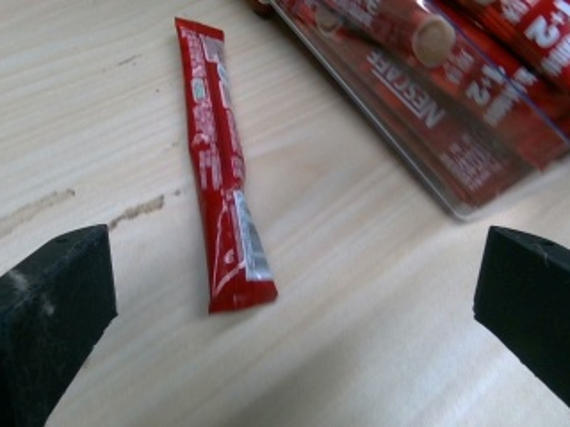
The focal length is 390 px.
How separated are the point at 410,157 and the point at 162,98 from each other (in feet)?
0.384

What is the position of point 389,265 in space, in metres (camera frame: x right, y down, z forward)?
(0.041, 0.021, 0.156)

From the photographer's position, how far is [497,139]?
0.134 meters

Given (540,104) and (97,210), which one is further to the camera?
(97,210)

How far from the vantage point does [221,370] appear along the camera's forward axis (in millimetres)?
131

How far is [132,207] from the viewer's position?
154mm

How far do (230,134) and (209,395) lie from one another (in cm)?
10.1

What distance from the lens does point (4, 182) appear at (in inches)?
6.02

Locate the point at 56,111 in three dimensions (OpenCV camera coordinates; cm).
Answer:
(-10.6, -4.8, 17.2)

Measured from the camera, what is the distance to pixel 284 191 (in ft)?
0.545

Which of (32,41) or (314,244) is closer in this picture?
(314,244)

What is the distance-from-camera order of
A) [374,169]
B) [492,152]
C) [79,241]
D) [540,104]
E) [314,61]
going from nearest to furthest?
[79,241] < [540,104] < [492,152] < [374,169] < [314,61]

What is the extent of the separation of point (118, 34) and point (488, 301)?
0.680 feet

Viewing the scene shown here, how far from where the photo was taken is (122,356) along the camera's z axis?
12.9cm

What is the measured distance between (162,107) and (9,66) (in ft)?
0.265

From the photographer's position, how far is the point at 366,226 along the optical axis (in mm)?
163

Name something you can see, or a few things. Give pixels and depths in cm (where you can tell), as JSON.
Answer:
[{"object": "single red coffee stick packet", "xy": [223, 177], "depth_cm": 15.2}, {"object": "clear tray", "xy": [462, 191]}]

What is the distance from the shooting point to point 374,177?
17.5cm
